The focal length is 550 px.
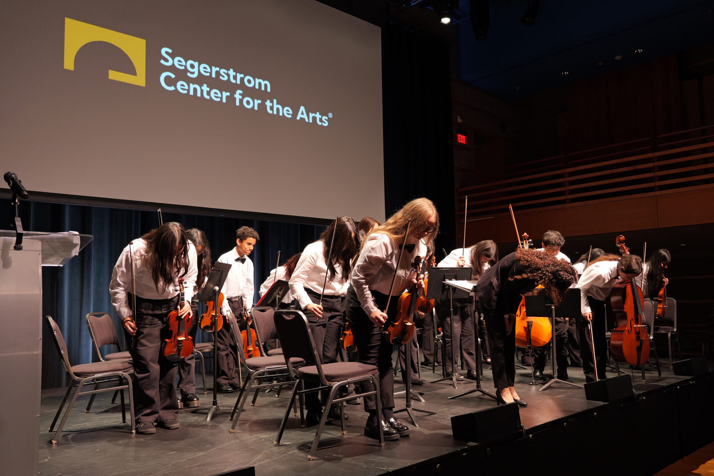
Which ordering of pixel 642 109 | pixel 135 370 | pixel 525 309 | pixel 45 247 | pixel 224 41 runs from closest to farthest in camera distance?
pixel 45 247
pixel 135 370
pixel 525 309
pixel 224 41
pixel 642 109

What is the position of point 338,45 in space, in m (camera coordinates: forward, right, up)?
(7.08, -0.23, 2.45)

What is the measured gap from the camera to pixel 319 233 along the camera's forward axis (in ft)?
28.3

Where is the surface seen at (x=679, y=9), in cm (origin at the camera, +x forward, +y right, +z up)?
(813, 481, 340)

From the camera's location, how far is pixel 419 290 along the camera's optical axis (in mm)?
3043

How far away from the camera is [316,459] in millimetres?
2590

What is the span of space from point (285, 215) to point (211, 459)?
3.82 metres

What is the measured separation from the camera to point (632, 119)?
1043 centimetres

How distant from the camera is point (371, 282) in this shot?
2943 mm

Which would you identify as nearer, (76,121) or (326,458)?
(326,458)

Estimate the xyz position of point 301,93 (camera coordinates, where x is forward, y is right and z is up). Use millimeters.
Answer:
(6582, -647, 1698)

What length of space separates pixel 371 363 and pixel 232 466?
2.82 feet

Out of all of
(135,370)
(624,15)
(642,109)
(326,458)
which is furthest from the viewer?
(642,109)

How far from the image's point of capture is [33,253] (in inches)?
79.8

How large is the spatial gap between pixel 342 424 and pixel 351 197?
433 centimetres

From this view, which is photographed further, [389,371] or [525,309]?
[525,309]

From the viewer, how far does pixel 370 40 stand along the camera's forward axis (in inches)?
296

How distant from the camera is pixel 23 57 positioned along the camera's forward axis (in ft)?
15.2

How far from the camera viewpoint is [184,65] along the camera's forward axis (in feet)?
18.4

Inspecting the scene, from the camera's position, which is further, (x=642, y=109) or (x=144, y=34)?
(x=642, y=109)

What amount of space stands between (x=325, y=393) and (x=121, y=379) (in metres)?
1.55

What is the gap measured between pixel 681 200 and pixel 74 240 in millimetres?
7485

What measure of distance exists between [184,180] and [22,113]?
143cm
